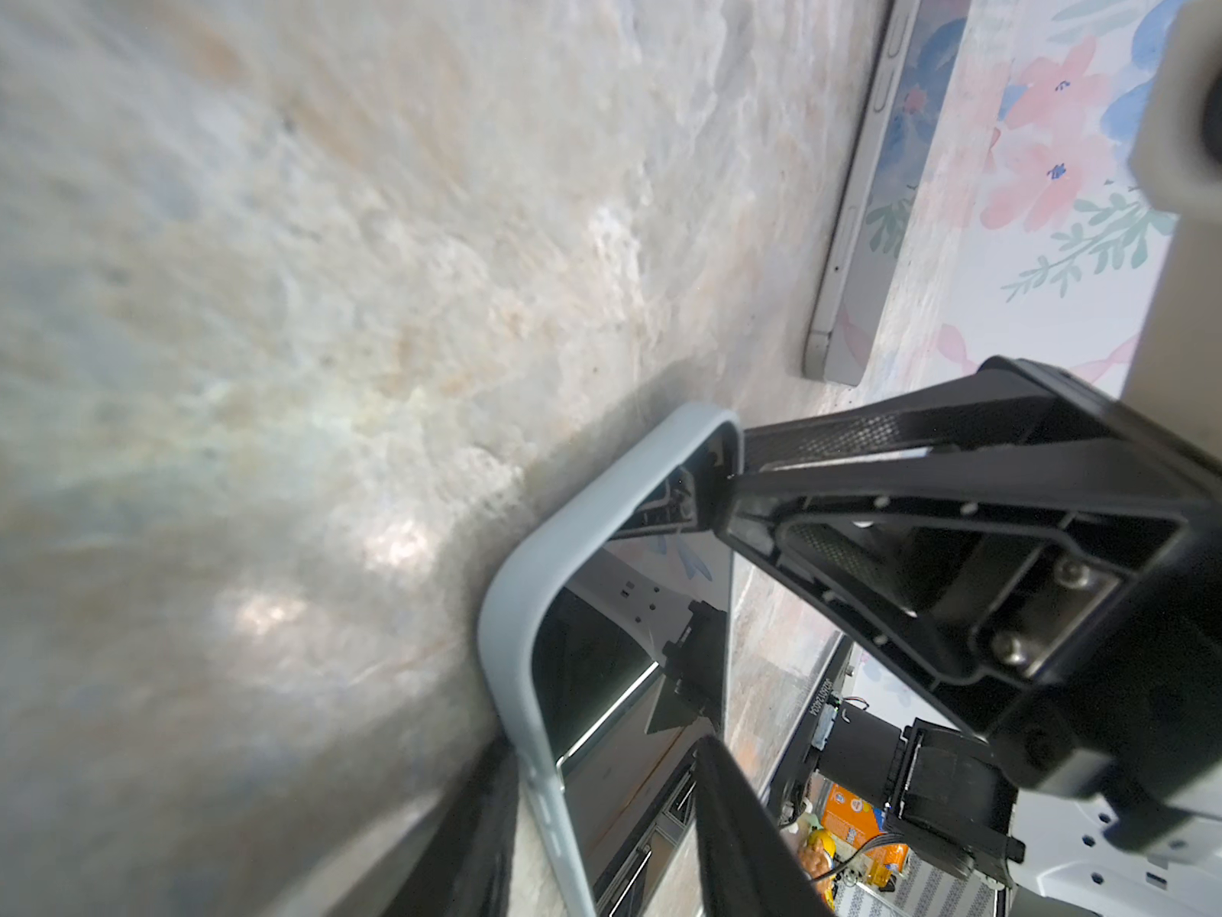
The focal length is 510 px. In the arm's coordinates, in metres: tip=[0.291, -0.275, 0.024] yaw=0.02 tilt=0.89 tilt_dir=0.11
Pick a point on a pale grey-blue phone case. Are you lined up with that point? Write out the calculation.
Pale grey-blue phone case: at (505, 635)
Going straight down, the gripper lands at: (578, 750)
Offset right in the image ≈ -0.012 m
Offset up in the image ≈ 0.032 m
Image right, in the arm's axes = (cos(yaw), sin(yaw)) = (cos(0.02), sin(0.02)) = (1.000, 0.020)
Image up, in the arm's axes = (-sin(yaw), cos(yaw)) = (-0.020, 1.000)
Move = offset right * image right + offset up * image up = -0.012 * (1.000, 0.020) + 0.032 * (-0.020, 1.000) = (-0.013, 0.032) m
New position = tip + move = (0.291, -0.275) + (-0.013, 0.032) = (0.278, -0.243) m
Distance to move = sqrt((-0.013)^2 + 0.032^2) = 0.035 m
Lined up (within 0.02 m)? 0.035 >= 0.02, so no
